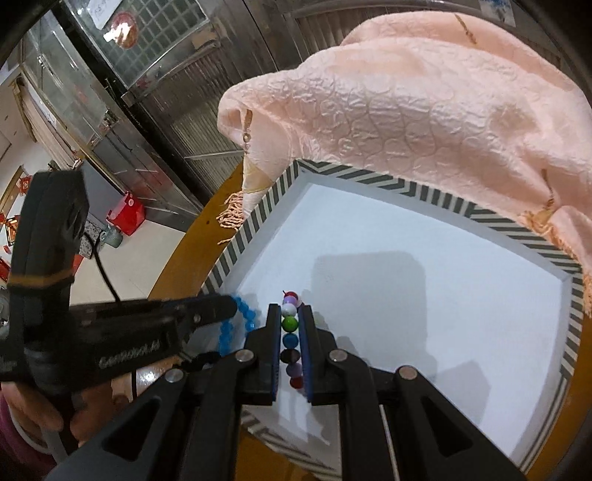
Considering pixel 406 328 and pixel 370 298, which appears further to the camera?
pixel 370 298

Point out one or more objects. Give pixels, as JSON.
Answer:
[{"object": "multicoloured bead bracelet", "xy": [289, 334]}]

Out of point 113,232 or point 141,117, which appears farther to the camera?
point 113,232

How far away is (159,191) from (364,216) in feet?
5.66

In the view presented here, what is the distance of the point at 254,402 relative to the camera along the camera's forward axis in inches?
2.61

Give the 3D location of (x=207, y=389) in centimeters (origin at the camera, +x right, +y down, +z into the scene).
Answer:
(-2.5, 4.4, 6.0)

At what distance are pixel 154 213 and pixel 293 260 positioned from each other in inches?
93.40

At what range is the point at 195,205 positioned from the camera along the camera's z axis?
1323 mm

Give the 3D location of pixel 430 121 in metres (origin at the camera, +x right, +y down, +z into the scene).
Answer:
(0.121, -0.110, 0.138)

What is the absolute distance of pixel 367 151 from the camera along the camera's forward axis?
8.31 inches

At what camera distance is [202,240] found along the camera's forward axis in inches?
11.22

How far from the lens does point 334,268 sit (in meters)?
0.19

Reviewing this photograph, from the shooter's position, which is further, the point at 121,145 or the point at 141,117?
the point at 121,145

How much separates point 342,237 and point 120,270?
2403mm

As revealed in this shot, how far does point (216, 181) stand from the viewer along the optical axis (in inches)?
44.43

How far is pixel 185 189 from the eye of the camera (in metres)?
1.21

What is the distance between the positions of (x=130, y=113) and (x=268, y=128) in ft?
3.56

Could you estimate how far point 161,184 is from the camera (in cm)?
129.8
